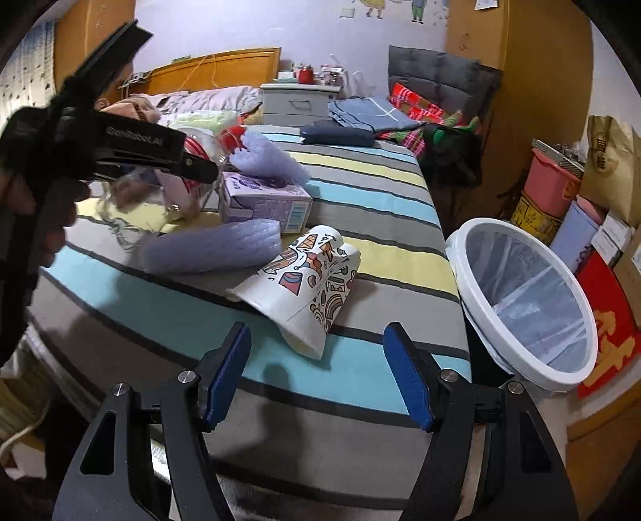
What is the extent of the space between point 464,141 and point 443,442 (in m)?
0.820

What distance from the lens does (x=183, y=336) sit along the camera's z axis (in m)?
0.136

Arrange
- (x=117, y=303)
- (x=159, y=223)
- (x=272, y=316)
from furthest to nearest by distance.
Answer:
(x=159, y=223) → (x=117, y=303) → (x=272, y=316)

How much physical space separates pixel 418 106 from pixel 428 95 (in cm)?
6.6

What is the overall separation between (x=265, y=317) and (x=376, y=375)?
7.8 cm

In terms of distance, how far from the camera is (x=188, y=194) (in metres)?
0.189

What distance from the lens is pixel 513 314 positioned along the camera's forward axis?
289 millimetres

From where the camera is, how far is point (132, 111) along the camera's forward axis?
0.523 metres

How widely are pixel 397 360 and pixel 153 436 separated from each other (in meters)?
0.131

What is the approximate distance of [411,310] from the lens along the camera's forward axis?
0.166m

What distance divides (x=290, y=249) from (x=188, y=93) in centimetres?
181.9

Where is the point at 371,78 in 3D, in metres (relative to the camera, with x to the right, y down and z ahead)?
(0.344, -1.117, 1.140)

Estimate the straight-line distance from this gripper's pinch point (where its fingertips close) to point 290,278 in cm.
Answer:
3.3

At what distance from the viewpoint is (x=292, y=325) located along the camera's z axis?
123 mm

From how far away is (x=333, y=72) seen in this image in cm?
106.3

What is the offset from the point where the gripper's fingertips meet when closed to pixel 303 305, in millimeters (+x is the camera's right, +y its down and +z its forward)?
(-7, -15, 1)

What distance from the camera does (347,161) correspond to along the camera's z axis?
36.2 centimetres

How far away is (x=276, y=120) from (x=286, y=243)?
1148mm

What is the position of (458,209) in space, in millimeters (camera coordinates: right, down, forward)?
(629, -242, 923)

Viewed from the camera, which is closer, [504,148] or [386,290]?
[386,290]

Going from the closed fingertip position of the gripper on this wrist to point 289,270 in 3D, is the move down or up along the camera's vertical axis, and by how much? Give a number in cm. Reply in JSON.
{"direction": "up", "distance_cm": 3.3}

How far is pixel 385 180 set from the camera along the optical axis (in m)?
0.321

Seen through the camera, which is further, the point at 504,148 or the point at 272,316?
the point at 504,148

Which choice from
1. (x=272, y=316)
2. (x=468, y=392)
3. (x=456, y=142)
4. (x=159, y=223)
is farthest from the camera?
(x=456, y=142)

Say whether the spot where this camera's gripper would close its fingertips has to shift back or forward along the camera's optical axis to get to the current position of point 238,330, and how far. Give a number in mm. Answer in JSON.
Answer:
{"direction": "back", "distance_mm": 27}

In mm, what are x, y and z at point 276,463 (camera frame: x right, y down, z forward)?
(-18, 98, 91)

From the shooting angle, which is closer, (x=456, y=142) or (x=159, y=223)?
(x=159, y=223)
